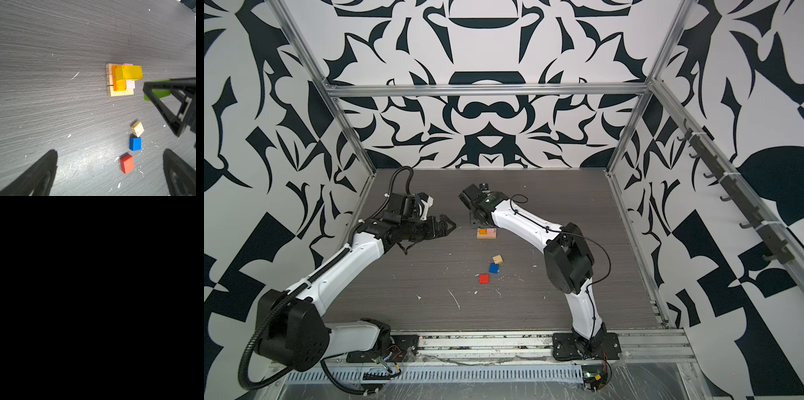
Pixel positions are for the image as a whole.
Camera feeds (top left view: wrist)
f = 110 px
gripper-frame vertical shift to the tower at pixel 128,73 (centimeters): up 1.8
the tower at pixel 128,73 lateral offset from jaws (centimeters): right 4.5
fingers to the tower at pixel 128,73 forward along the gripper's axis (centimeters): 17.0
